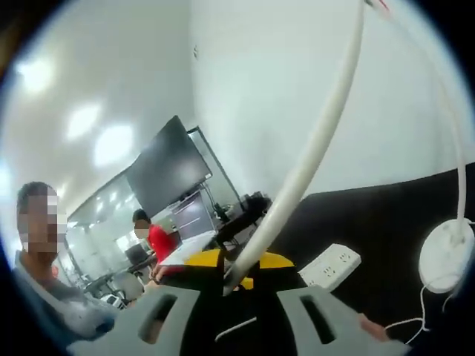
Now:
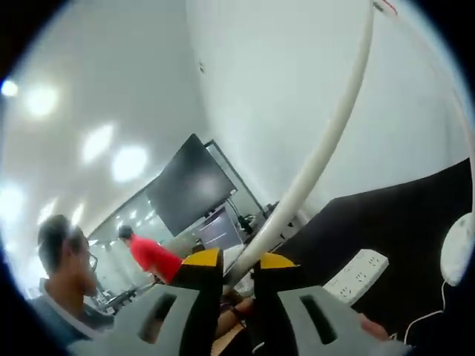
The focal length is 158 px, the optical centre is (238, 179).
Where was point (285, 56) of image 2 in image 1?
[277, 50]
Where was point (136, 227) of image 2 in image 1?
[116, 209]
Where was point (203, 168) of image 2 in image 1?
[183, 152]
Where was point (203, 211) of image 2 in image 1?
[179, 194]
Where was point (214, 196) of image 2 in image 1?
[192, 181]
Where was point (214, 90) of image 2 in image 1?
[204, 76]
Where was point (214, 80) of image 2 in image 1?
[206, 67]
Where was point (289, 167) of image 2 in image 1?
[269, 160]
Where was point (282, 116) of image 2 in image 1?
[267, 107]
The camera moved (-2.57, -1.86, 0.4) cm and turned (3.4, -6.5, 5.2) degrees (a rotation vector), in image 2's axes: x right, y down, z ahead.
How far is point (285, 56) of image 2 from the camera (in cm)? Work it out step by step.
In image 1: (277, 50)
Lens distortion: too large to triangulate
Depth by eye ≈ 50.2 cm
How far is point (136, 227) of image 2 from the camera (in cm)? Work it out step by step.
In image 1: (116, 209)
Lens distortion: too large to triangulate
Depth by eye ≈ 266.3 cm
